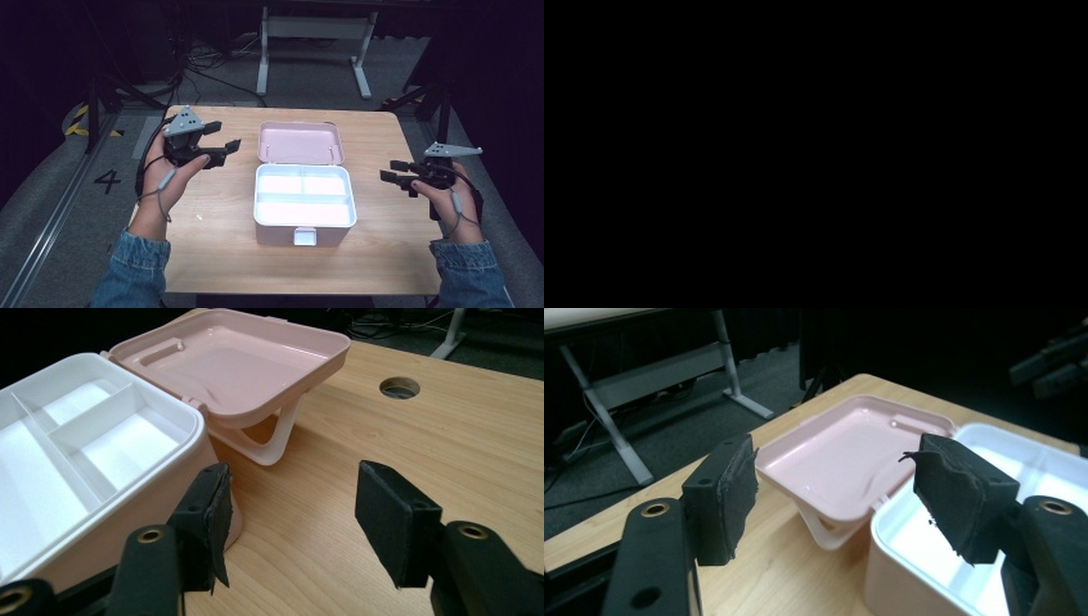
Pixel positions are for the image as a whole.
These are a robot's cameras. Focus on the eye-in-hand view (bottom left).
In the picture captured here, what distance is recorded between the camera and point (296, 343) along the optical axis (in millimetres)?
303

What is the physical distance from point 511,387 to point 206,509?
16.31 inches

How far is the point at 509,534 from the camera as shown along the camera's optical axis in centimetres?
22.7

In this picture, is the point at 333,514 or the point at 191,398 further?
the point at 333,514

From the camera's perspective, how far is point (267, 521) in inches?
10.75

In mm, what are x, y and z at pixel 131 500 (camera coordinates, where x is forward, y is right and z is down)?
(150, -76, 21)

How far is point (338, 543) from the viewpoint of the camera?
24.7cm

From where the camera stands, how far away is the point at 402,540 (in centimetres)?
7.1

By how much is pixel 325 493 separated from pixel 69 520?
0.693 ft

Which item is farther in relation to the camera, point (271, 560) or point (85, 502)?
point (271, 560)

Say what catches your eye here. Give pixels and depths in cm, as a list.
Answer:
- handle [273, 446]: 27.3 cm

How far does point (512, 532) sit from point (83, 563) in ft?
1.008

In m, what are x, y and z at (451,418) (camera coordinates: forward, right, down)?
(0.318, 0.205, -0.050)

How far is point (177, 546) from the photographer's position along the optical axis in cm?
6.4

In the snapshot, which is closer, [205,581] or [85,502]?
[205,581]

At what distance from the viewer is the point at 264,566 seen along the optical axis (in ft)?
0.801

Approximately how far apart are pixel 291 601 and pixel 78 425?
0.710 feet

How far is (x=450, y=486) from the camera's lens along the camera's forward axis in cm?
26.4
